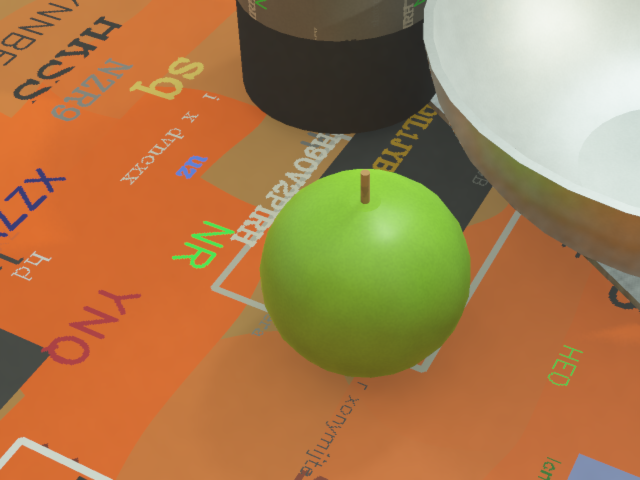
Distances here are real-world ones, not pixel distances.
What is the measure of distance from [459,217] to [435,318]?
3.26 inches

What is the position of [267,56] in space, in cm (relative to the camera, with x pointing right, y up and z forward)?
(-1.8, 6.4, 40.1)

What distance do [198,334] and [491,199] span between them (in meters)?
0.112

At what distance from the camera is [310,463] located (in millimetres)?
315

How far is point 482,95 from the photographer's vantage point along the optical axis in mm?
387

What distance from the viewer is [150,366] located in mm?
341

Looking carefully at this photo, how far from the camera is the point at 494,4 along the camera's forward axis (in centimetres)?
40.0

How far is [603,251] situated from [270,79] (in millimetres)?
147

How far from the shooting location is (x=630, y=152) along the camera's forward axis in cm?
39.5

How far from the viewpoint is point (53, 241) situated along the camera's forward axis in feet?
1.249

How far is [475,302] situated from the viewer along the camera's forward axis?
35.6cm

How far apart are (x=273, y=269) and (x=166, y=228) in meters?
0.082

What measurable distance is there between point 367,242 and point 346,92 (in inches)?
4.40

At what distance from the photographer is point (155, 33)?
18.35 inches

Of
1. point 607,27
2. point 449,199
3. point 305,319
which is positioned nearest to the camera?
point 305,319

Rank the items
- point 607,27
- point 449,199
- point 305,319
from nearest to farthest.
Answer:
point 305,319
point 449,199
point 607,27

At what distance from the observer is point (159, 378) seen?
1.109 ft

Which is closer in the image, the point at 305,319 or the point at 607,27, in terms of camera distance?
the point at 305,319

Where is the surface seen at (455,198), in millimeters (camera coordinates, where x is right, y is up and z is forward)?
(46, 14, 390)

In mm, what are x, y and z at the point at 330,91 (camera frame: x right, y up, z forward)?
(4, 52, 399)

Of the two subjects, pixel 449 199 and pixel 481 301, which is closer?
pixel 481 301

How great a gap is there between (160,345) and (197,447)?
4.0cm
